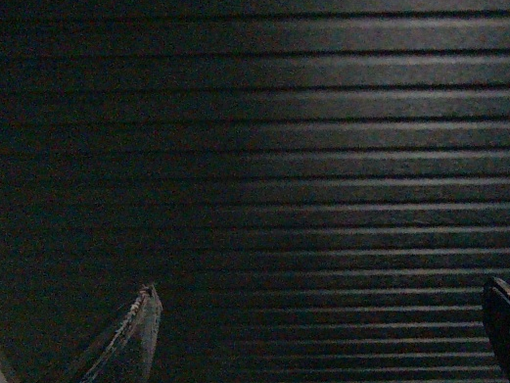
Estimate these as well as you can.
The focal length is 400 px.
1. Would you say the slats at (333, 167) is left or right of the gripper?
Right
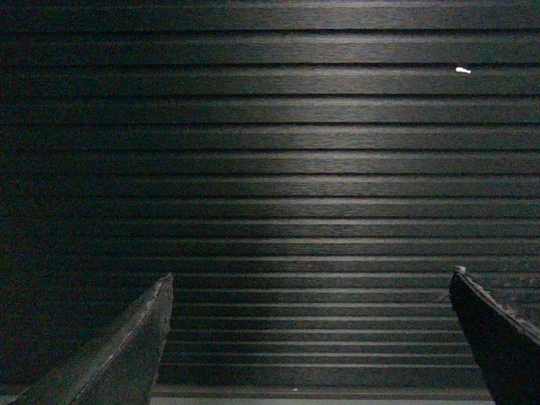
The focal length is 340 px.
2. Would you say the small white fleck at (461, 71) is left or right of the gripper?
Right
